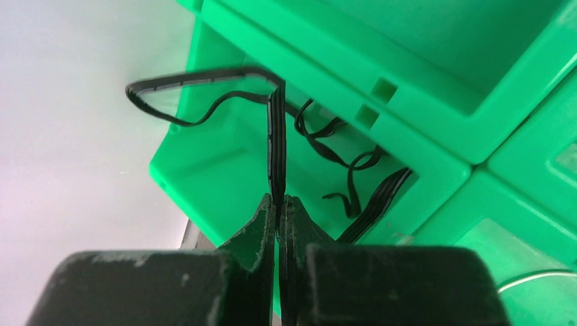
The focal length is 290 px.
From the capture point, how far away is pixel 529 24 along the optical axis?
0.123 meters

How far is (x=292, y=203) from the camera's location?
12.6cm

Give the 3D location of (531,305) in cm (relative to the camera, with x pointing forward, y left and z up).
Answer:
(15.3, -12.8, -7.5)

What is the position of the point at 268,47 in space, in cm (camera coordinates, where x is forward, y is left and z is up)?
(11.2, 0.8, 4.4)

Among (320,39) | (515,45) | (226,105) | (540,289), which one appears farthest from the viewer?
(226,105)

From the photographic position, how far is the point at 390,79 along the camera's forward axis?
0.296 ft

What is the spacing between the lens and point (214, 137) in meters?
0.232

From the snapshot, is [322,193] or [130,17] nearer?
[130,17]

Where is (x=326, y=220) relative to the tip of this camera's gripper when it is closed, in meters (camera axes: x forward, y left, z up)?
(0.058, -0.030, -0.022)

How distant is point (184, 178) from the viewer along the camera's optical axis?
0.191m

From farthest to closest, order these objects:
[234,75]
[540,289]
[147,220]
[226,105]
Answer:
[147,220], [226,105], [234,75], [540,289]

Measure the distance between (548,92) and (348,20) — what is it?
103 millimetres

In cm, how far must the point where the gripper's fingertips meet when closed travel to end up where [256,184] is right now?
6.3

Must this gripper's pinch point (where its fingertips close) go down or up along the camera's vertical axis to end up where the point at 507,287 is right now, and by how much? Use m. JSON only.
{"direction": "down", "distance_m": 0.049}

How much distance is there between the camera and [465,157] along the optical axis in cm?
8.4

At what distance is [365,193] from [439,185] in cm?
10.2

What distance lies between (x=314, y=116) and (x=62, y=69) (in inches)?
5.68

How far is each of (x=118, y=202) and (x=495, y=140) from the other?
0.266 meters

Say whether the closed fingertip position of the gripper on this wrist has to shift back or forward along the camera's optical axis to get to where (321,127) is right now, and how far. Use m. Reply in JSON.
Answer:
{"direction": "forward", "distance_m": 0.045}

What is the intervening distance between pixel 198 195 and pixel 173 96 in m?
0.083

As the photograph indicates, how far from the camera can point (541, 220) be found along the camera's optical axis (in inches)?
3.06

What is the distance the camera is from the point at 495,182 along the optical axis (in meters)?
0.081

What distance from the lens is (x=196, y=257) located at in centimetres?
3.3

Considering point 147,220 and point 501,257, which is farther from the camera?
point 147,220

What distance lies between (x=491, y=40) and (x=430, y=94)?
76 mm

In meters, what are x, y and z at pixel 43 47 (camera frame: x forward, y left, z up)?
(0.143, 0.120, 0.057)
